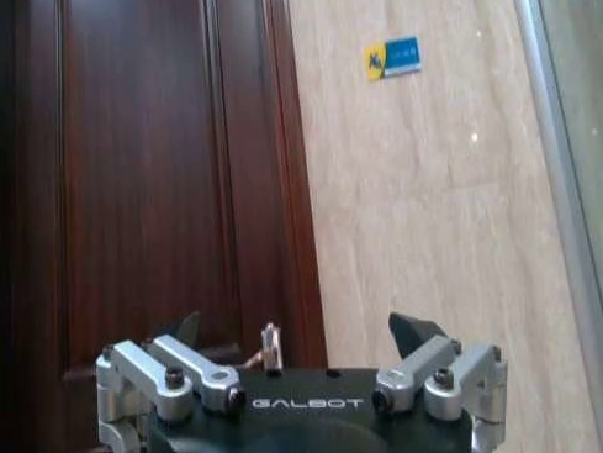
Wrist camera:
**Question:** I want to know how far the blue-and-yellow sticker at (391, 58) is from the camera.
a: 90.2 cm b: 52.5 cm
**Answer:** a

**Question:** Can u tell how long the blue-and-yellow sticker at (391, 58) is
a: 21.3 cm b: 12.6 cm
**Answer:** b

